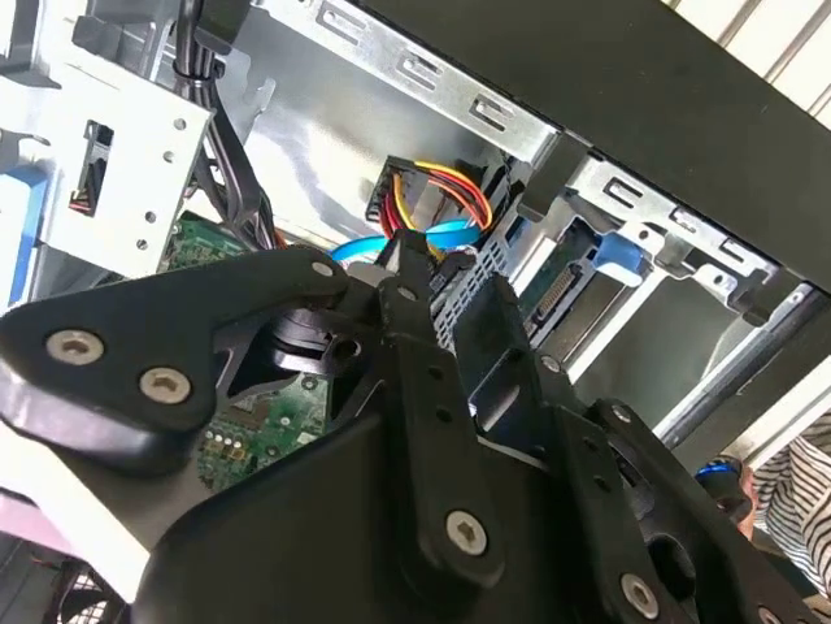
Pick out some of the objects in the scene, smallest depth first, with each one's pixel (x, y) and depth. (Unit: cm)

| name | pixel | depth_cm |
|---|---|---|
| metal drive bracket | [342, 27] | 12.5 |
| metal drive bracket | [159, 137] | 14.1 |
| metal drive bracket | [604, 185] | 14.9 |
| blue plastic latch | [618, 258] | 17.0 |
| black cable bundle | [240, 202] | 19.7 |
| blue cable | [449, 234] | 22.6 |
| green circuit board | [246, 437] | 39.1 |

